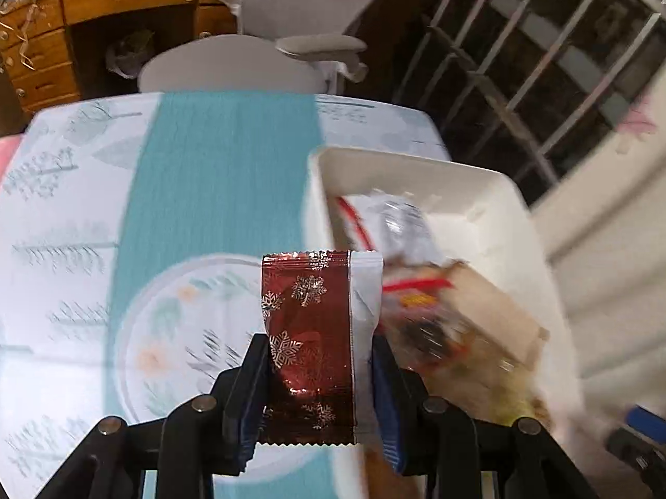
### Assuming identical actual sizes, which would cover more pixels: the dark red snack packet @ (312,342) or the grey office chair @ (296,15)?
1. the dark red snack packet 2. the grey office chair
1

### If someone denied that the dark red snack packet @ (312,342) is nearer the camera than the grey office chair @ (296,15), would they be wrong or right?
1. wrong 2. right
1

